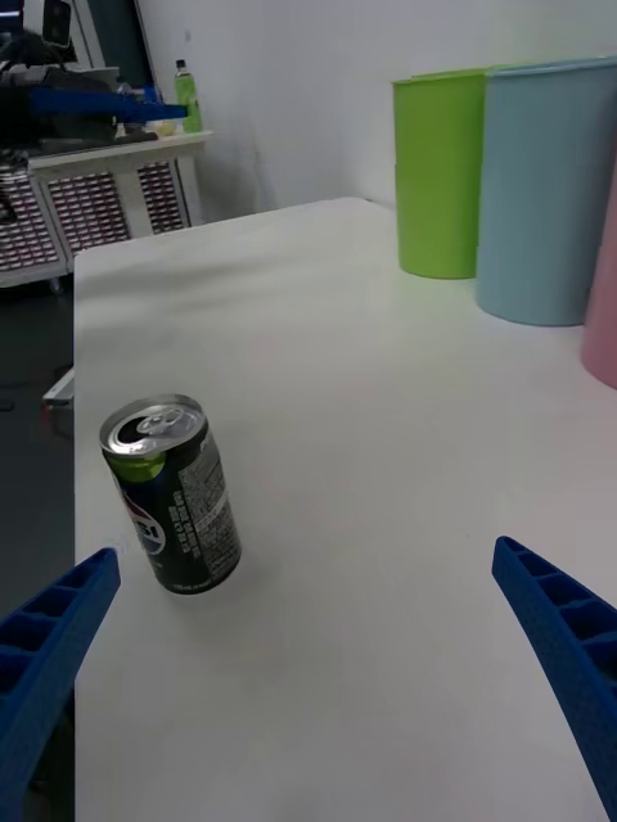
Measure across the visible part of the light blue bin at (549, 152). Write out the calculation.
Actual size ≈ 22.2 cm
Opposite edges: (541, 324), (554, 63)
Size in the image = sqrt((554 - 541)^2 + (324 - 63)^2) = 261 px
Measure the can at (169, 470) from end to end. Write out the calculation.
Actual size ≈ 11.2 cm
Opposite edges: (139, 399), (218, 584)
Size in the image = sqrt((218 - 139)^2 + (584 - 399)^2) = 201 px
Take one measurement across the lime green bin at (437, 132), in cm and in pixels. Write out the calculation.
Actual size ≈ 22.2 cm
Opposite edges: (439, 73), (439, 278)
Size in the image = 278 - 73 = 205 px
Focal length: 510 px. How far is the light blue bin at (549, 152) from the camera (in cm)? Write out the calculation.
Distance = focal length * actual size / size in the image = 510 * 22.2 / 261 = 43.4 cm
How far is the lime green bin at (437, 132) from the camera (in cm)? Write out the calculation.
Distance = focal length * actual size / size in the image = 510 * 22.2 / 205 = 55.2 cm
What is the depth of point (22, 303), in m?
3.357
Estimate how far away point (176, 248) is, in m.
0.909
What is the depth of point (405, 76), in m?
0.841
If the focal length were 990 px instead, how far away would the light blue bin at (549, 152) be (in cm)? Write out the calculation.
Distance = focal length * actual size / size in the image = 990 * 22.2 / 261 = 84.2 cm
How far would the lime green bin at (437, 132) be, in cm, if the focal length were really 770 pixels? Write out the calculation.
Distance = focal length * actual size / size in the image = 770 * 22.2 / 205 = 83.4 cm
